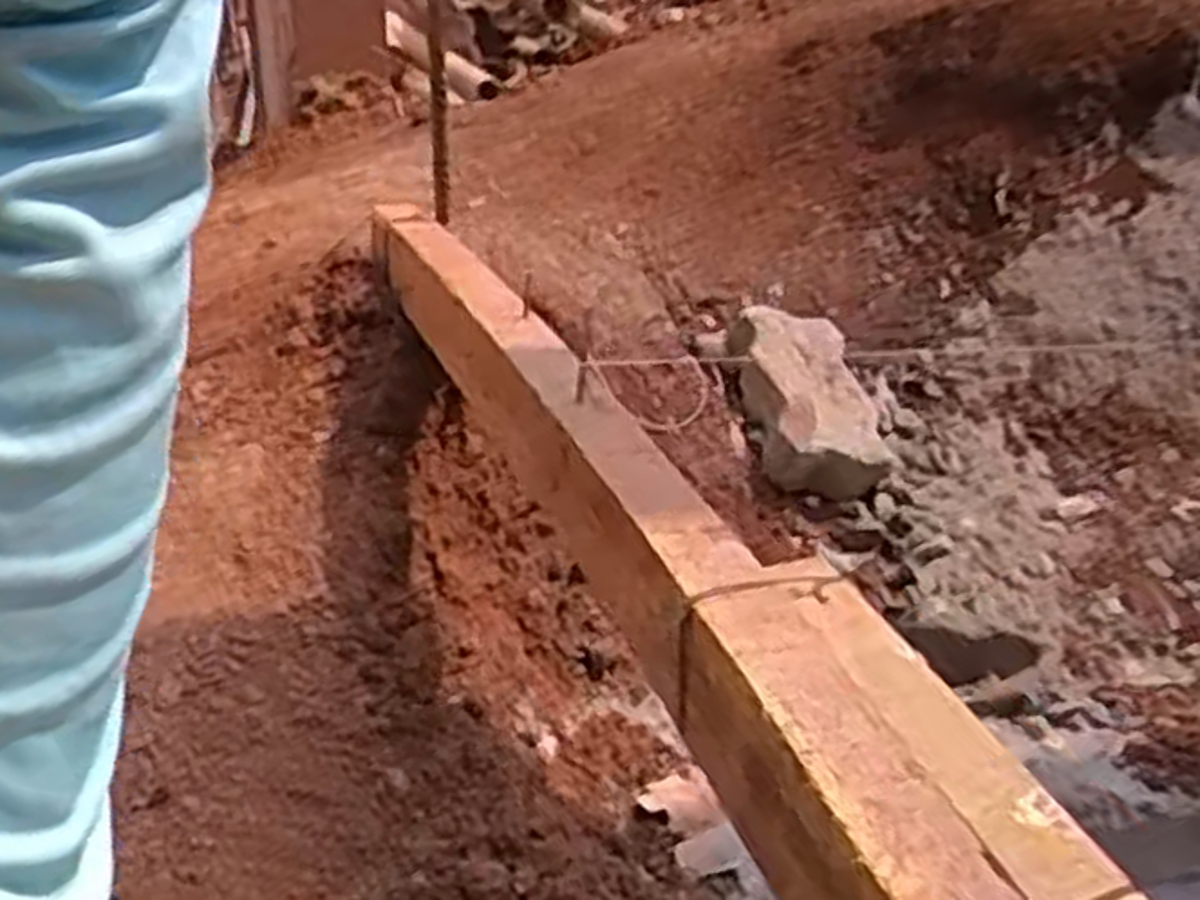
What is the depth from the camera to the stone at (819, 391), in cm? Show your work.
Edges: (769, 306), (840, 500)
Actual size parallel to the image plane ≈ 20.6 cm
Apparent size = √((840 − 769)² + (500 − 306)²) = 207 px
Focal length ≈ 1270 px
Distance = focal length × actual size ÷ apparent size = 1270 × 20.6 ÷ 207 = 126.4 cm
